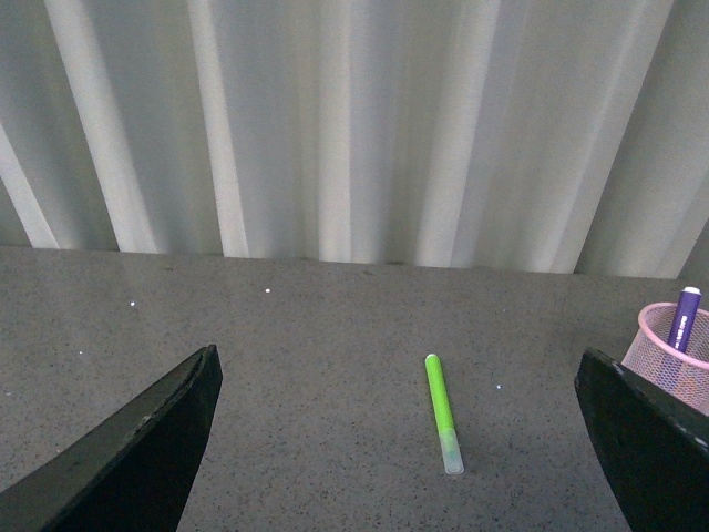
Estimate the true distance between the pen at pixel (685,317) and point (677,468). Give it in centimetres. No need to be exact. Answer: Roughly 42 centimeters.
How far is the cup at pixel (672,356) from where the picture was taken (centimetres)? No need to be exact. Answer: 36 centimeters.
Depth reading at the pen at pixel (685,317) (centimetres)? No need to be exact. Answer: 40 centimeters.
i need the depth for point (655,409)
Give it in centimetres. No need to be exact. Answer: 8 centimeters from the camera.
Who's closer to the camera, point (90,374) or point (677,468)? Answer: Going with point (677,468).
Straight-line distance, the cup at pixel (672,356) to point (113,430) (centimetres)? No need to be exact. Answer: The distance is about 42 centimeters.
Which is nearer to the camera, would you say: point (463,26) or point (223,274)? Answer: Point (463,26) is the nearer one.
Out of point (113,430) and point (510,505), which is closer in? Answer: Pretty sure it's point (113,430).
